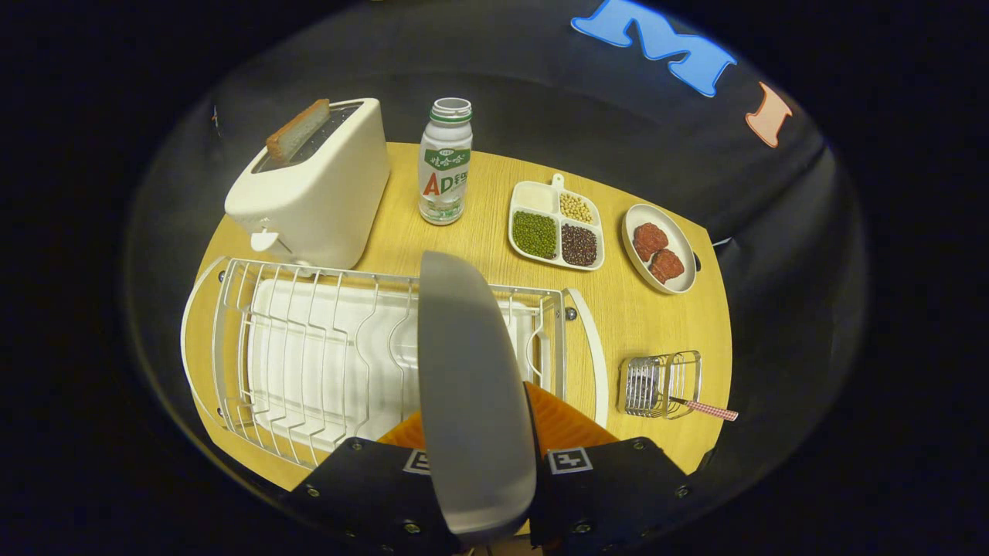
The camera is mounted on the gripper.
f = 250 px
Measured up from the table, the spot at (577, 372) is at 0 mm.
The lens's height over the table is 301 mm.
